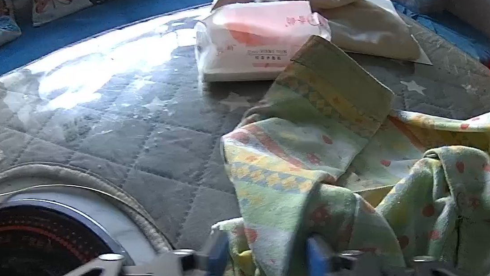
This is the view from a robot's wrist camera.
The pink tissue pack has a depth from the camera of 11.8 inches.
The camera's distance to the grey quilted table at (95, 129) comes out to 10.6 inches.
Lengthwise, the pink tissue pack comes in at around 5.2 inches.
